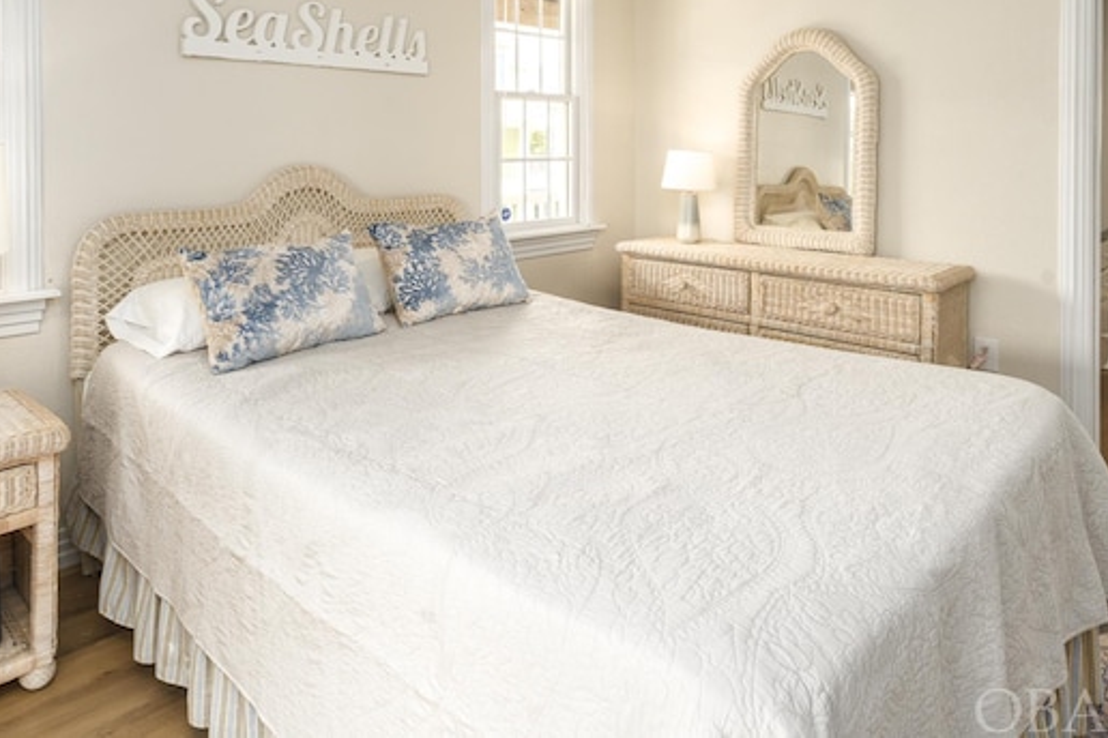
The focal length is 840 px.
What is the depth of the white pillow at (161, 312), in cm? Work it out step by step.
Edge pixels: (104, 318), (204, 319)
Physical size ≈ 28.8 cm
Apparent size = sqrt((204 - 104)^2 + (319 - 318)^2) = 100 px
Distance = focal length * physical size / apparent size = 840 * 28.8 / 100 = 241.9 cm
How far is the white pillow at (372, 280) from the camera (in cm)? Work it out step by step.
Edge pixels: (362, 246), (385, 314)
Physical size ≈ 24.9 cm
Apparent size = sqrt((385 - 362)^2 + (314 - 246)^2) = 72 px
Distance = focal length * physical size / apparent size = 840 * 24.9 / 72 = 290.5 cm
